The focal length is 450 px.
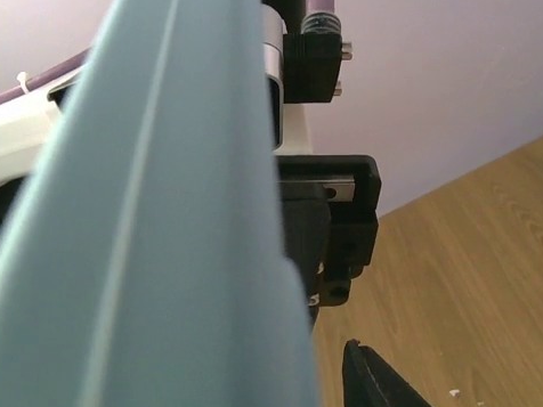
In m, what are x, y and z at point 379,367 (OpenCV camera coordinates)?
(0.019, 0.030, 0.079)

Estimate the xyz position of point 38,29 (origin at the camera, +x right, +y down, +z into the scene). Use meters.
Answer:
(-0.333, -0.249, 0.645)

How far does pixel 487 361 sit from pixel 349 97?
1.415 ft

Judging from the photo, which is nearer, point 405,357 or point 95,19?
point 405,357

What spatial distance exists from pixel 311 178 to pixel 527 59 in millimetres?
660

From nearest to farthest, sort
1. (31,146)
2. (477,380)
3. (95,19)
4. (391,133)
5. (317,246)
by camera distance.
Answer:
1. (317,246)
2. (31,146)
3. (477,380)
4. (95,19)
5. (391,133)

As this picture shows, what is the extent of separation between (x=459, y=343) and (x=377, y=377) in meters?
0.47

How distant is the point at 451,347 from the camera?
487 mm

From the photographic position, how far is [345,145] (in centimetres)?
74.6

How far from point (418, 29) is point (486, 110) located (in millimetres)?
177

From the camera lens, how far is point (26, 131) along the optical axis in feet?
1.06

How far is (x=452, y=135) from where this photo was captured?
2.410ft

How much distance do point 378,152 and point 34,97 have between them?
55.4cm

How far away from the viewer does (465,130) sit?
73.1 centimetres

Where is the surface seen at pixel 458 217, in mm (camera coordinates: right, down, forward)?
(271, 20, 643)

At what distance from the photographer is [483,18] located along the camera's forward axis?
25.62 inches

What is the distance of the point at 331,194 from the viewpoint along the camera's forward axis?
0.580 ft

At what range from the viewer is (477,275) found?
54.3 cm

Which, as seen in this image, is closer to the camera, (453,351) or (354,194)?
(354,194)

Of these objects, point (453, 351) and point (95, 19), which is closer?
point (453, 351)

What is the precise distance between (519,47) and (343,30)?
0.880 ft

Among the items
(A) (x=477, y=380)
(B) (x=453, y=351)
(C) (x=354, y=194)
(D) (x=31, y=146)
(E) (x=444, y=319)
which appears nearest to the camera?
(C) (x=354, y=194)

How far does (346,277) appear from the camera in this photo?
196mm
